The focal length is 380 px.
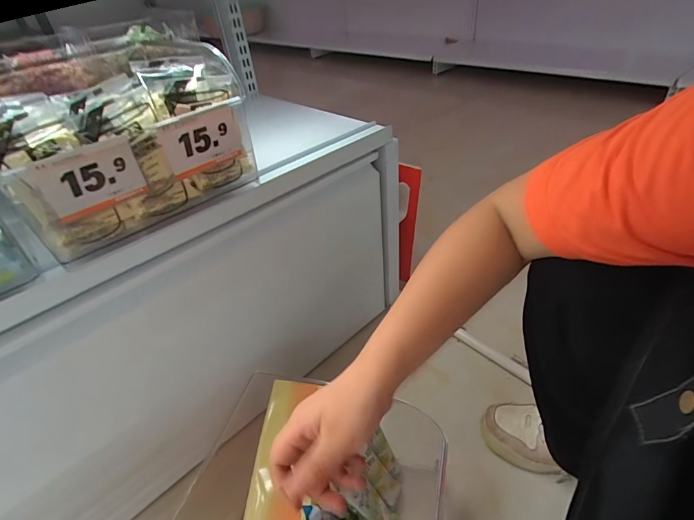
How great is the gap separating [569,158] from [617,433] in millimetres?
218

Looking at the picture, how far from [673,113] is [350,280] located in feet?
1.88

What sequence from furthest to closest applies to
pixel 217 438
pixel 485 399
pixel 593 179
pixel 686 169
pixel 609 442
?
pixel 485 399
pixel 217 438
pixel 609 442
pixel 593 179
pixel 686 169

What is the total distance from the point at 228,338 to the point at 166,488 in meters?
0.23

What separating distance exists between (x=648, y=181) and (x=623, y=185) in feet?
0.05

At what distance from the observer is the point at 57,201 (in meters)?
0.34

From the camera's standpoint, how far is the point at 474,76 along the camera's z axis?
175.3 centimetres

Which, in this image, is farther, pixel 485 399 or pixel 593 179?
pixel 485 399

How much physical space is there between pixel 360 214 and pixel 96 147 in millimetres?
400

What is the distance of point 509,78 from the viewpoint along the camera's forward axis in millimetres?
1595

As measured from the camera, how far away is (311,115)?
72.8 cm

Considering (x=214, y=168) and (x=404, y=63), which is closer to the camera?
(x=214, y=168)

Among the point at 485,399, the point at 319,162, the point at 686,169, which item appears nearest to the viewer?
the point at 686,169

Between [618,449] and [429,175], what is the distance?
1019 mm

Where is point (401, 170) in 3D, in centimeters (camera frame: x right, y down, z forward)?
(10.1, -16.8, 71.7)

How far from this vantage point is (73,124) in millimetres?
351

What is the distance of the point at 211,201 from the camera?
45.0 cm

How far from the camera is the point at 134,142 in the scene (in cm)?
37.2

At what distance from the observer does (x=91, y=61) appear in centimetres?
82.4

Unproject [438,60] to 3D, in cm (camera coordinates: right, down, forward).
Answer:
(43.9, -95.6, 183.4)

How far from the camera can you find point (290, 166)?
0.52 m

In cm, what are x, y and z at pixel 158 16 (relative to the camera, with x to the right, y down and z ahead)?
(-55.8, -71.8, 113.3)

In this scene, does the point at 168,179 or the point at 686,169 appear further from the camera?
the point at 168,179
